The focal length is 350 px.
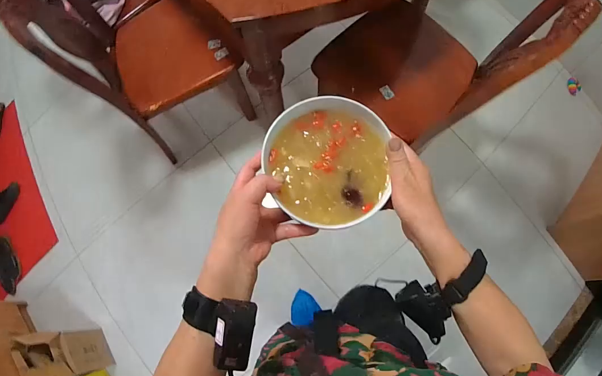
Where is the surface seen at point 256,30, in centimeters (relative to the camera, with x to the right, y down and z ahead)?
(-10.8, -36.2, 74.6)

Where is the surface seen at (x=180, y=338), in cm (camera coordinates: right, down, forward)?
(-12.1, 15.2, 31.1)

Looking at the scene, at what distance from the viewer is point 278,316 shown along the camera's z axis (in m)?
1.268

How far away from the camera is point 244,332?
0.294 m

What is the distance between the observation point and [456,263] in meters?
0.334

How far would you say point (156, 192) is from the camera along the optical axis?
1.314 m

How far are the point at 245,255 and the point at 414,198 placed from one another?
18.4 centimetres

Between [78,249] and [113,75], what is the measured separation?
77.3 centimetres

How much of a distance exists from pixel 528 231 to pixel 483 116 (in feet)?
1.844

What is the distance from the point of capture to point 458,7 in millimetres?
1602

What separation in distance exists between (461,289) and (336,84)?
769 mm

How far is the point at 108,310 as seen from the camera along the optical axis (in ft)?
4.070

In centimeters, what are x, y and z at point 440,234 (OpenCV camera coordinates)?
(14.5, 5.0, 34.3)

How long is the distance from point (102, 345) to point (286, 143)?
1333mm

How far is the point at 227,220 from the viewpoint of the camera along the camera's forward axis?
34.7cm

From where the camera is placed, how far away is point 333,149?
1.304 feet

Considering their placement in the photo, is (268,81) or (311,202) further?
(268,81)

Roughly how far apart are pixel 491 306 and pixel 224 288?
27.3 centimetres

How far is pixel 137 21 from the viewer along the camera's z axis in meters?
1.079
